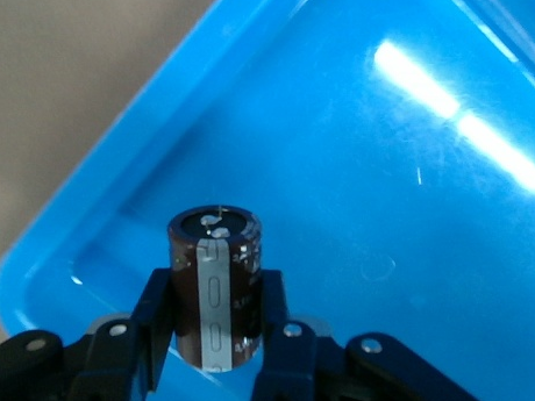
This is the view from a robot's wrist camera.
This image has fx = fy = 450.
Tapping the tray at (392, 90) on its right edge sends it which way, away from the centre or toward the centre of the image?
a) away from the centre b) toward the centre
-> b
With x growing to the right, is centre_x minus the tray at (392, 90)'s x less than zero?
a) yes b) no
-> a
